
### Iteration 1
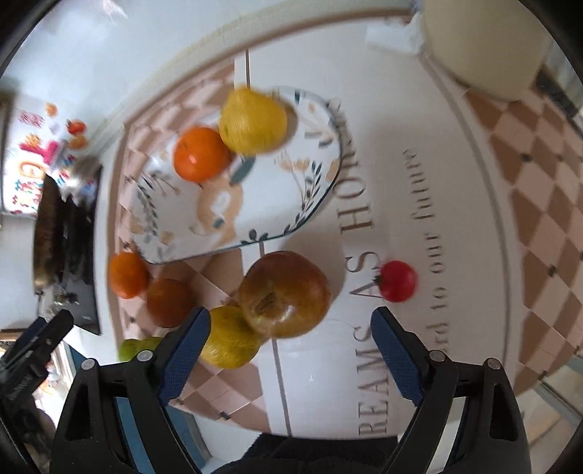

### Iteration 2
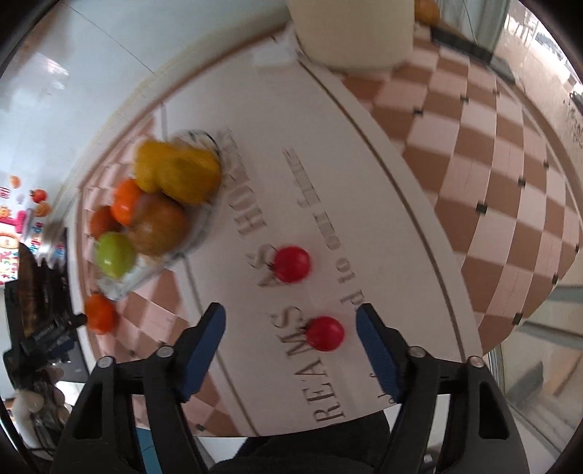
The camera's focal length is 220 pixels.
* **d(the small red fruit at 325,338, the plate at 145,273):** 21.2cm
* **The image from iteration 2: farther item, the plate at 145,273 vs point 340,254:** the plate at 145,273
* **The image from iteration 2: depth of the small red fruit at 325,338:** 16.0cm
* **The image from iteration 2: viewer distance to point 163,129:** 27.9cm
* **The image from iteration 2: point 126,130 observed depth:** 31.8cm
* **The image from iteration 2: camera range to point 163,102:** 29.6cm
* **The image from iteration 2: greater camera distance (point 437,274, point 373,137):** point 373,137
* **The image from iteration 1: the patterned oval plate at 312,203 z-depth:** 16.7cm
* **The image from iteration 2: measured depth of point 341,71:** 20.9cm
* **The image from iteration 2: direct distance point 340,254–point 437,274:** 8.8cm
